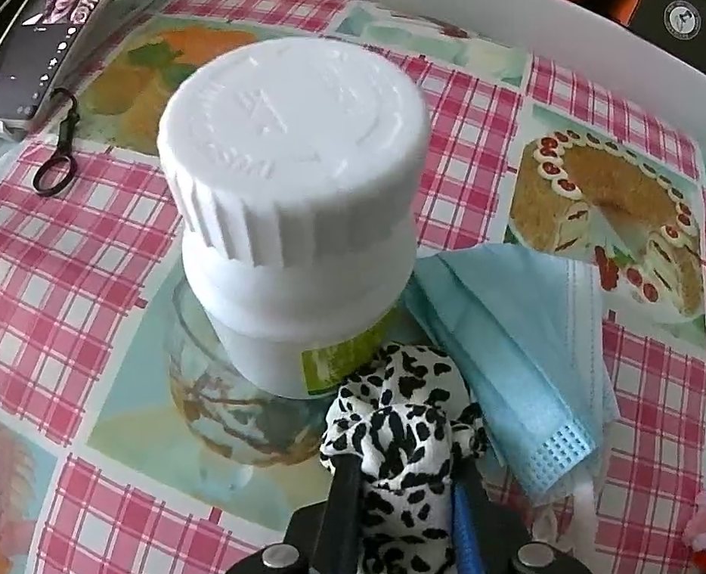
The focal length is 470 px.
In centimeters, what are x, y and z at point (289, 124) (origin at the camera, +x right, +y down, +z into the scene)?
(-1.1, -2.8, 7.6)

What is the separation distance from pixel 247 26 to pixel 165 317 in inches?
7.50

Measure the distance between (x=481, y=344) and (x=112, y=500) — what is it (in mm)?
135

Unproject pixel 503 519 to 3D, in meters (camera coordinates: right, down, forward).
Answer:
(0.031, 0.048, 0.083)

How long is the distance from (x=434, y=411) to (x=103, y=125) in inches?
8.45

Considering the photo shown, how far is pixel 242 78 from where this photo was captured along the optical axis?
0.268 ft

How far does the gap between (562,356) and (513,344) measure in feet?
0.060

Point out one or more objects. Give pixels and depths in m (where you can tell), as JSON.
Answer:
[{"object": "light blue face mask", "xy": [516, 345], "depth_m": 0.133}, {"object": "phone", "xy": [63, 20]}, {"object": "black-and-white leopard-print scrunchie", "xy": [395, 436], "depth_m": 0.111}, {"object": "white board", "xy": [554, 35], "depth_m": 0.279}, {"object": "white bottle", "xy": [289, 172], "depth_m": 0.071}]

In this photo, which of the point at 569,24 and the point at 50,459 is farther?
the point at 569,24

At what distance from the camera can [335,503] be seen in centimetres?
9.1

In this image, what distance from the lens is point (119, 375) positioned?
0.153 meters

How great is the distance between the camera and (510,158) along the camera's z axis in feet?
0.697

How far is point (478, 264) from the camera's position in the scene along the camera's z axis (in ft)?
0.515

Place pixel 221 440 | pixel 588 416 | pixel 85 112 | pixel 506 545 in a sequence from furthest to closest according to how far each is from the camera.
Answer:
pixel 85 112
pixel 221 440
pixel 588 416
pixel 506 545

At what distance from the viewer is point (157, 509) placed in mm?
132

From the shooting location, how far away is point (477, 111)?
0.736 feet

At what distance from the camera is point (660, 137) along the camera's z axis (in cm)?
23.6

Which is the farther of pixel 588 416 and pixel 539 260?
pixel 539 260
